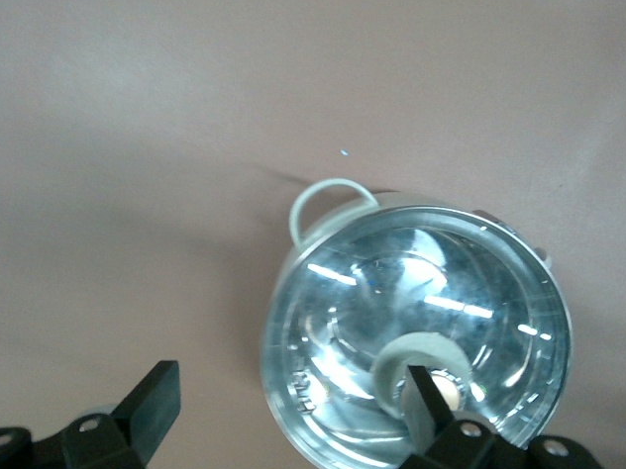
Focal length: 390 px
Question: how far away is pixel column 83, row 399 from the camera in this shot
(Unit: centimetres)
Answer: Roughly 45.7 centimetres from the viewpoint.

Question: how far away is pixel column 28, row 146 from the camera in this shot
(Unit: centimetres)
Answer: Roughly 41.9 centimetres from the viewpoint.

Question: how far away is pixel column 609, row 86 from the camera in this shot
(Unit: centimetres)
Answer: Roughly 39.0 centimetres from the viewpoint.

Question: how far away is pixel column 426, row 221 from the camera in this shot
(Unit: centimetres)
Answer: Roughly 28.4 centimetres from the viewpoint.

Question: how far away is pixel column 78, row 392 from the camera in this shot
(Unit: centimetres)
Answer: Roughly 45.6 centimetres from the viewpoint.

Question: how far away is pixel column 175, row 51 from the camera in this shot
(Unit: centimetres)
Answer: Roughly 40.0 centimetres from the viewpoint.

